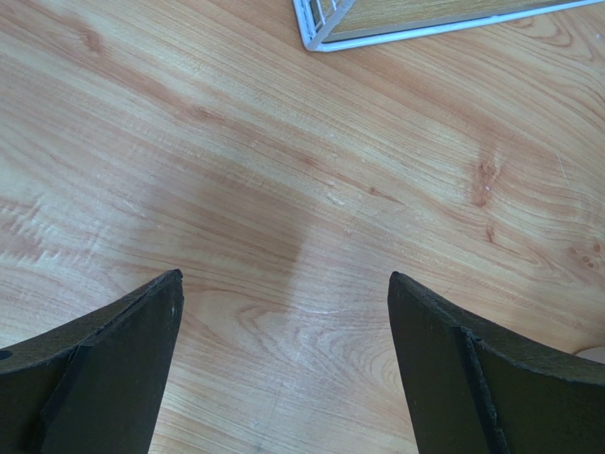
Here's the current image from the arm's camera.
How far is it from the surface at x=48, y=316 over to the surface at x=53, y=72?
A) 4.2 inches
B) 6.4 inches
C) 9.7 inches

A)

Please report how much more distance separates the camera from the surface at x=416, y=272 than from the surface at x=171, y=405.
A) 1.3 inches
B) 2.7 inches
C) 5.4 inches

A)

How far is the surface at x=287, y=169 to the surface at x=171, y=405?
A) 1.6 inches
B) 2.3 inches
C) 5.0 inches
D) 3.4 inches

C)

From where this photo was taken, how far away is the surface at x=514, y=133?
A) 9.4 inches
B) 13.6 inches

A)

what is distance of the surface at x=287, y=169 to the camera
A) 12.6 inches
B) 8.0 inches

B)

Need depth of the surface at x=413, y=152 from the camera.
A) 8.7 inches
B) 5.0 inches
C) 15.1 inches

A)

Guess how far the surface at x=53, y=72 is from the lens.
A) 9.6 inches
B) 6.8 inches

B)

